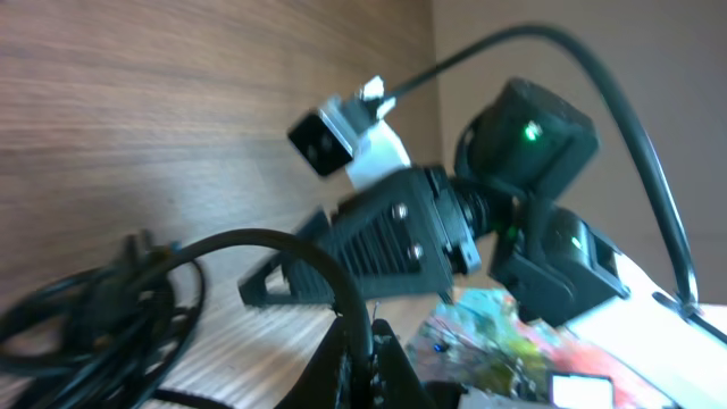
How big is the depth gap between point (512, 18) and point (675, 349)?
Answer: 53.4cm
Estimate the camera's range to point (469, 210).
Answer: 23.1cm
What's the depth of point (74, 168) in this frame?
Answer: 23.2cm
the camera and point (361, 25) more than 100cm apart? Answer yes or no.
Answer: No
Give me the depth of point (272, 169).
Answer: 38.9cm
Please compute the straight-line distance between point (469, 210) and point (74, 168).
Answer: 25.2cm
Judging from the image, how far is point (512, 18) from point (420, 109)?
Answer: 28.1cm
